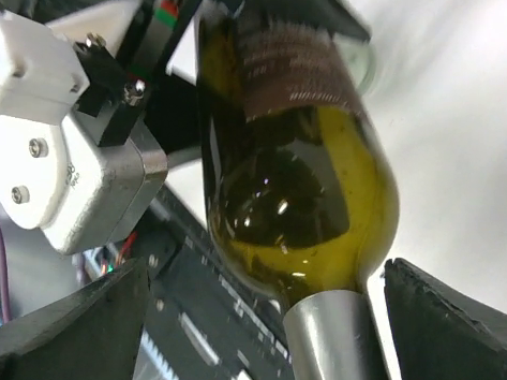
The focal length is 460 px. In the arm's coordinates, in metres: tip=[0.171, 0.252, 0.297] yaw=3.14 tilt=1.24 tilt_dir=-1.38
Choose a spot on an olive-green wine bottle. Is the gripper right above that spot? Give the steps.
Olive-green wine bottle: at (299, 181)
Where the gripper would land: (265, 267)
Gap right in the image ≈ 0.017 m
Gap up in the image ≈ 0.024 m
Image right, in the arm's axes = (cos(yaw), sin(yaw)) = (cos(3.14), sin(3.14)) = (-1.000, 0.002)
Image up, in the arm's axes = (-sin(yaw), cos(yaw)) = (-0.002, -1.000)
Move = gap right × image right + gap up × image up = 0.017 × (-1.000, 0.002) + 0.024 × (-0.002, -1.000) = (-0.017, -0.024) m
Target = tip + move = (0.171, 0.252) + (-0.017, -0.024) = (0.154, 0.228) m
Distance to move = √((-0.017)² + (-0.024)²) = 0.029 m
Lined up (within 0.02 m)? 0.029 ≥ 0.02, so no
